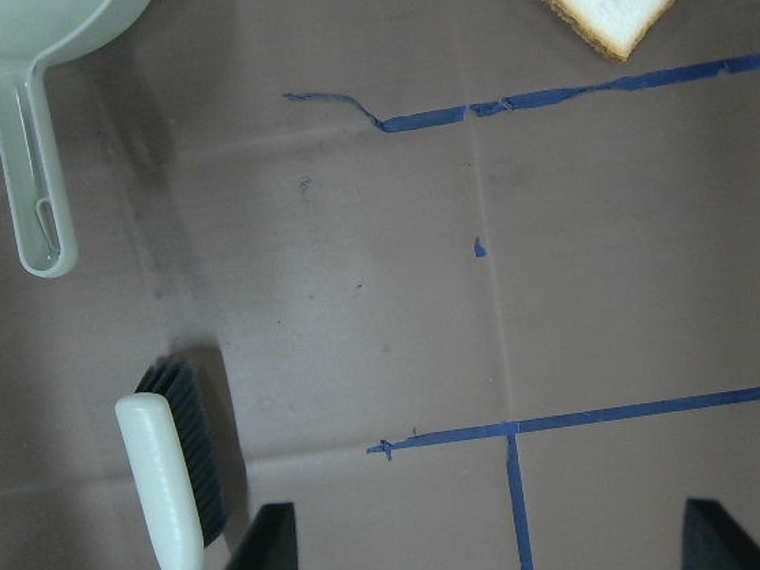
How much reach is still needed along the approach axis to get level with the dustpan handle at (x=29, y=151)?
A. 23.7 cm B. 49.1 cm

A

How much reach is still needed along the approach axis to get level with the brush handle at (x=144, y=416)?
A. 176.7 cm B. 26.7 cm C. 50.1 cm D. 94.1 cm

B

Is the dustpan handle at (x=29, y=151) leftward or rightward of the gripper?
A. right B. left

B

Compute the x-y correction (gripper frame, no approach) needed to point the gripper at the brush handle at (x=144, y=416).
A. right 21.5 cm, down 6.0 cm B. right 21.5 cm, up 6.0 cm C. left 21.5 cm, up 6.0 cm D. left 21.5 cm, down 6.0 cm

D

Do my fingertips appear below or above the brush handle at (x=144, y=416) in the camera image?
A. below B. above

A

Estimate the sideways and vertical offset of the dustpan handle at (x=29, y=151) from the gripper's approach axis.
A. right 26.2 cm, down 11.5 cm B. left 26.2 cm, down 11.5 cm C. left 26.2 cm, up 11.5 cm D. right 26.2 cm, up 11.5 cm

C

